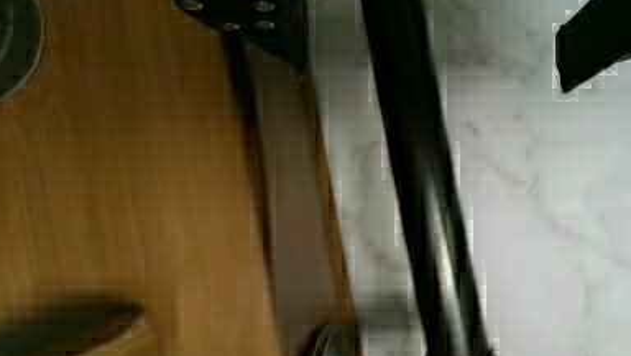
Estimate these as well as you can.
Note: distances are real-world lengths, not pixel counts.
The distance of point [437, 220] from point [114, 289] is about 103 mm.
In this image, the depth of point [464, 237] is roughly 173 mm.
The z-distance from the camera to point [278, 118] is 182 mm.
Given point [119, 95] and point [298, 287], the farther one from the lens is point [298, 287].
